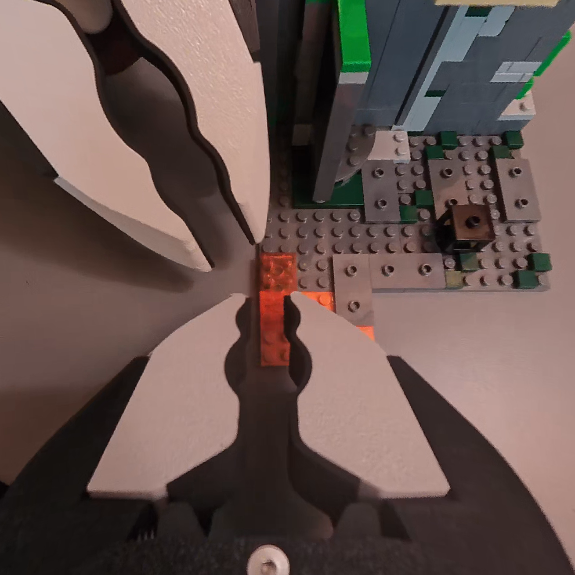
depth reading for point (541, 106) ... 202 mm
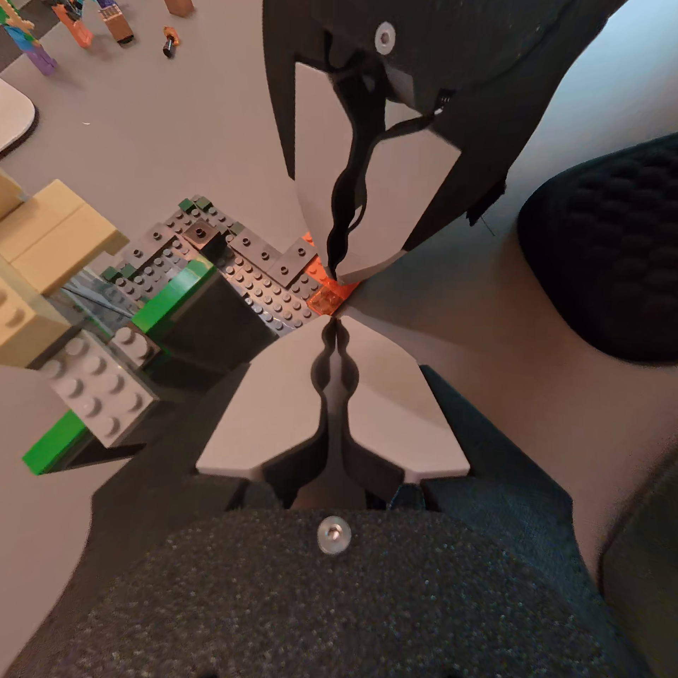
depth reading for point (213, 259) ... 179 mm
